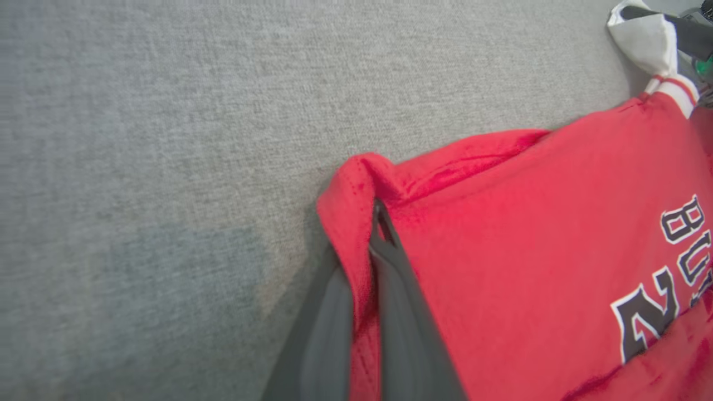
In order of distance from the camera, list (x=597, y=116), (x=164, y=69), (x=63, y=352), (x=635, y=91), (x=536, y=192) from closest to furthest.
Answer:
(x=63, y=352) < (x=164, y=69) < (x=536, y=192) < (x=597, y=116) < (x=635, y=91)

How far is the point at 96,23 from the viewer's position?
0.079 meters

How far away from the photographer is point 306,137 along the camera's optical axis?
3.75 inches

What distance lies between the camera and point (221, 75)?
0.089m

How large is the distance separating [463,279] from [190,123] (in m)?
0.111

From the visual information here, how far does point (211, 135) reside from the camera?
84 mm

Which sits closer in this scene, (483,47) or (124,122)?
(124,122)

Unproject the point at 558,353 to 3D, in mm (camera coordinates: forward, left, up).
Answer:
(115, -89, -73)

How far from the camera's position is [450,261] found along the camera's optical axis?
10.5 centimetres

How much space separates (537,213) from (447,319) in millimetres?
70

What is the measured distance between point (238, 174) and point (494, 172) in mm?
107

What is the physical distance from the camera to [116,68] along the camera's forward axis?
7.8 cm

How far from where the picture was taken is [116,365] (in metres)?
0.065

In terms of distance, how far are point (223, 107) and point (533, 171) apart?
5.48 inches

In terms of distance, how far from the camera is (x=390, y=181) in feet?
0.318

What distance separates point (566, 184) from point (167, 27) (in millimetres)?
187

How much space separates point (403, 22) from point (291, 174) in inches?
3.57

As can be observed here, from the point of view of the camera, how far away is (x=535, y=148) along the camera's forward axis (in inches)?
5.30

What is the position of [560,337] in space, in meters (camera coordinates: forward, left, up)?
(0.118, -0.092, -0.067)

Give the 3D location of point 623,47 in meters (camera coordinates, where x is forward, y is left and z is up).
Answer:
(0.216, -0.224, 0.119)

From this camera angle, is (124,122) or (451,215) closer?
(124,122)

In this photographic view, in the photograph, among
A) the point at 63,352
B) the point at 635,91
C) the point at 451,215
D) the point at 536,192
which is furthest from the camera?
the point at 635,91

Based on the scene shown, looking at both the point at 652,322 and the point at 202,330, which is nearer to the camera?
the point at 202,330
